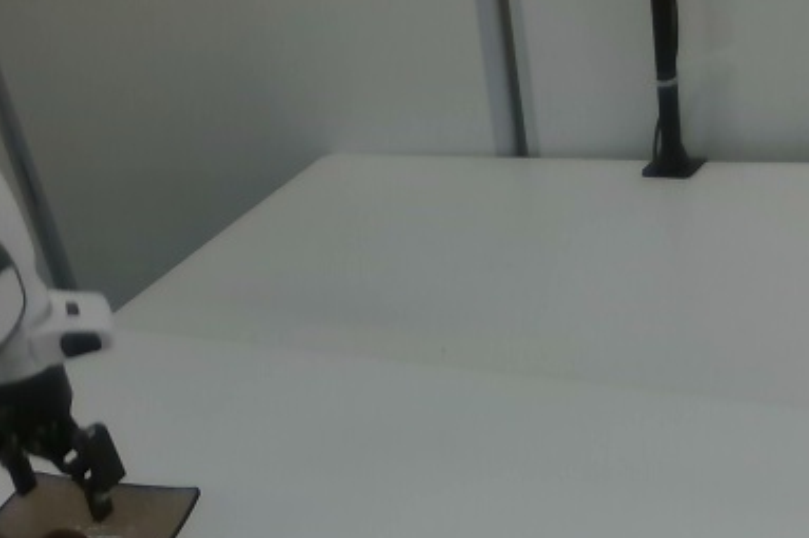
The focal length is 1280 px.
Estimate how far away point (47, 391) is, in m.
1.08
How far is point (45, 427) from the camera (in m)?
1.11
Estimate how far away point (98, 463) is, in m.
1.11
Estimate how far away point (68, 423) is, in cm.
111.5
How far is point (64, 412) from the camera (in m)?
1.11
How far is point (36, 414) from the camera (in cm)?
108.7
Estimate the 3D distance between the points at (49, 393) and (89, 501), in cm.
11.5
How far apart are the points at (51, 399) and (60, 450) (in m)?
0.05
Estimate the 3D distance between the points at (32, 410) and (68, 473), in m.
0.07
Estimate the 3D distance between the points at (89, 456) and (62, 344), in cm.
10.4
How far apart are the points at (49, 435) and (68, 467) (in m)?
0.03
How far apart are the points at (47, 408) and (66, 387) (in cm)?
2.9
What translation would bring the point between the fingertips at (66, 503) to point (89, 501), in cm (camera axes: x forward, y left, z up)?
-4.5, -3.3, 0.4
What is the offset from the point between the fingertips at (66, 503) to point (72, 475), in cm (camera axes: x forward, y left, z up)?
-6.0, -2.2, 2.8
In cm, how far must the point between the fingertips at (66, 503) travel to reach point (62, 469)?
7.6
